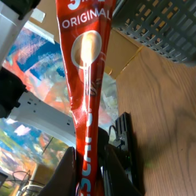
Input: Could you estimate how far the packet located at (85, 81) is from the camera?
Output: 7.3cm
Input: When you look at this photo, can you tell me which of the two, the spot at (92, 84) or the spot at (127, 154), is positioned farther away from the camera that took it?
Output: the spot at (127, 154)
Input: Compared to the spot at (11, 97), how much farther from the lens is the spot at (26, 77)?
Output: 68.5cm
